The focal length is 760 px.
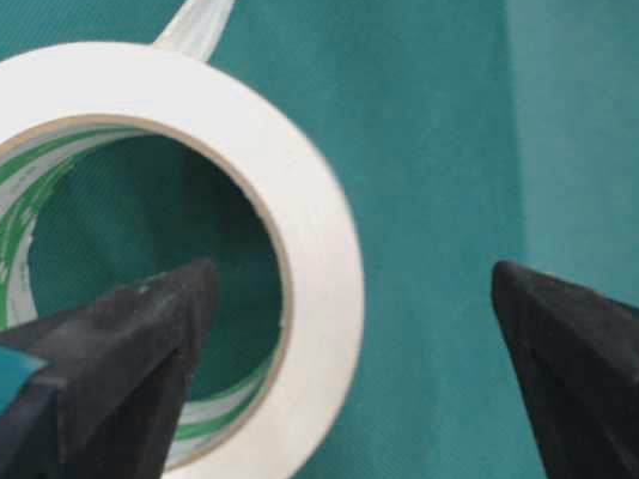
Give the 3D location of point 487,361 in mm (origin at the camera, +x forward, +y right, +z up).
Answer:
(221, 49, -35)

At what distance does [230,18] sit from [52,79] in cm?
7.3

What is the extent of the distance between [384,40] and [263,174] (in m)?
0.085

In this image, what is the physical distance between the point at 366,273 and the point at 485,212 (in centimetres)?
3.9

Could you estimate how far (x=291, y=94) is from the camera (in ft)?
0.730

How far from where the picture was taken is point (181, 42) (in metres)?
0.207

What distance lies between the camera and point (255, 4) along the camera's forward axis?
0.717 ft

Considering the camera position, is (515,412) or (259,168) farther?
(515,412)

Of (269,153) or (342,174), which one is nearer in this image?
(269,153)

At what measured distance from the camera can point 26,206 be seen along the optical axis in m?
0.192

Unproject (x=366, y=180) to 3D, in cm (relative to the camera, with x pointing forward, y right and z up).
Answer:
(22.3, 1.4, 1.7)

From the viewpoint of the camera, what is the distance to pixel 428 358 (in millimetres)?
220

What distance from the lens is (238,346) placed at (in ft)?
0.679

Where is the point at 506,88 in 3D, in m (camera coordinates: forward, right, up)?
(0.224, 0.055, 0.045)

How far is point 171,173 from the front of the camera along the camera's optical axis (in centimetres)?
20.7

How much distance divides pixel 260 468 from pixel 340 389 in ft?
0.078

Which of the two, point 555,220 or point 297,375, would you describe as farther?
point 555,220

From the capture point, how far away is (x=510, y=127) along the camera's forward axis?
8.80 inches

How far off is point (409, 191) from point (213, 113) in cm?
8.2

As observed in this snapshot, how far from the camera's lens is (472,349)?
8.69 inches

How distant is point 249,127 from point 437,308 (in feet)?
0.297
